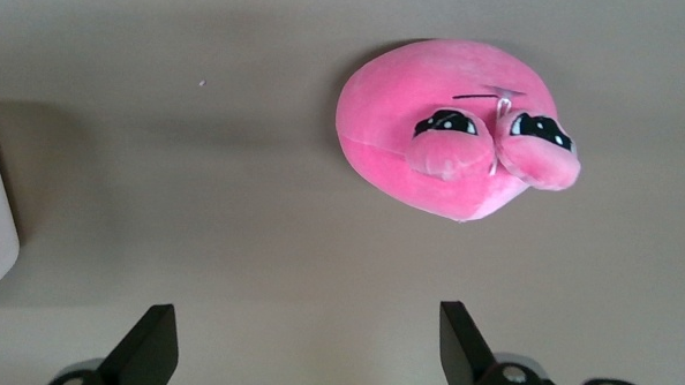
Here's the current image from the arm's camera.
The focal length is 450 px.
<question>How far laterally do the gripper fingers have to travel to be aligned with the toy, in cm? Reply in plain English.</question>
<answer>8.1 centimeters to the right, approximately.</answer>
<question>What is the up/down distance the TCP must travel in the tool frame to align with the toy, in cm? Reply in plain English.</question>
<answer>Just 5.1 centimeters up.</answer>
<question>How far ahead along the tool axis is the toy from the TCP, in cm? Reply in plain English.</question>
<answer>Around 11.9 centimeters forward.</answer>
